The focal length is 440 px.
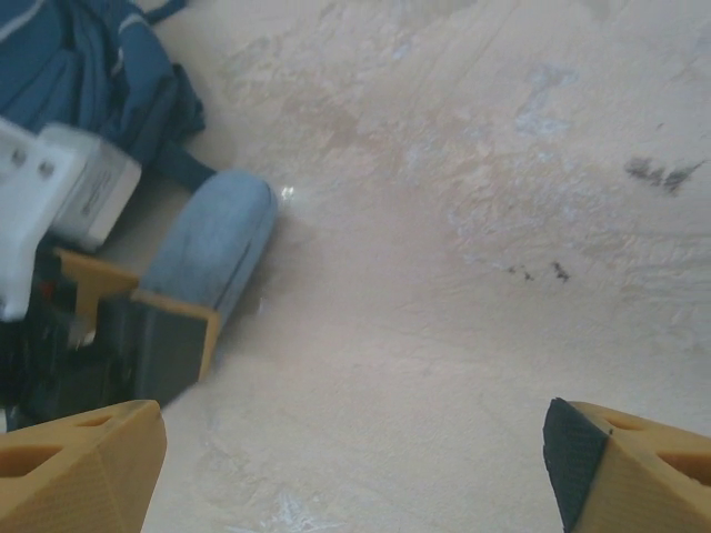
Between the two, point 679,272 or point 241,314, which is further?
point 241,314

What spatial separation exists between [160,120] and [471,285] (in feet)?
0.863

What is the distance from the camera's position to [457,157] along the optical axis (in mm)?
281

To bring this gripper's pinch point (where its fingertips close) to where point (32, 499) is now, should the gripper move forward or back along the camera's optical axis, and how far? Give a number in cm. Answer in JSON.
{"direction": "back", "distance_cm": 3.6}

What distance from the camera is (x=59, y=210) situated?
169 millimetres

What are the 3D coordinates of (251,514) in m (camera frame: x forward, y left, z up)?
(0.242, 0.056, -0.140)

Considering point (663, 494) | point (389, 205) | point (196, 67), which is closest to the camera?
point (663, 494)

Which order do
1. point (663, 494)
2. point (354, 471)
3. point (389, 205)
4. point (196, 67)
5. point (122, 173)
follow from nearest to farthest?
point (663, 494) < point (122, 173) < point (354, 471) < point (389, 205) < point (196, 67)

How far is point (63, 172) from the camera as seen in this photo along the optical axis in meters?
0.167

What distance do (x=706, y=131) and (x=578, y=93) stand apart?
0.070 metres

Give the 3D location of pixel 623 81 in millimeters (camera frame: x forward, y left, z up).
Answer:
(259, -162, 109)

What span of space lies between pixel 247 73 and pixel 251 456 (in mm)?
316

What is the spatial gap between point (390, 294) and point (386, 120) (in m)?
0.132

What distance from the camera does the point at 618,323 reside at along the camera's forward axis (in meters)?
0.213

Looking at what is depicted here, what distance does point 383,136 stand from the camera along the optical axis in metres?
0.308

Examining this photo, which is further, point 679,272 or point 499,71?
point 499,71

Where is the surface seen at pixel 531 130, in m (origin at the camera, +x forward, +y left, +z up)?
(0.269, -0.110, 0.082)

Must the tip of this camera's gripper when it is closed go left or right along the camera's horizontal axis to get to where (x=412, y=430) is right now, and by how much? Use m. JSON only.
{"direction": "right", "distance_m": 0.031}

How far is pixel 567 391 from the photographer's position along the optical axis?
8.27 inches

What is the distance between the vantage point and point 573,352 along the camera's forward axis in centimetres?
21.5

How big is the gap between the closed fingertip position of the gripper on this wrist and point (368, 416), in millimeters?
154

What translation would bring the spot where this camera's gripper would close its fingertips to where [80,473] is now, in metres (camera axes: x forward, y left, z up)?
(-0.026, 0.043, 0.001)

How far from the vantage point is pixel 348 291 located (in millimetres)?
272

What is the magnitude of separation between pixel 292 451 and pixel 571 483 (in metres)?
0.191

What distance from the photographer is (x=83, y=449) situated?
0.070m

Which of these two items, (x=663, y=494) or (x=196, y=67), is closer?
(x=663, y=494)

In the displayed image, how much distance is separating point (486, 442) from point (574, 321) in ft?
0.248
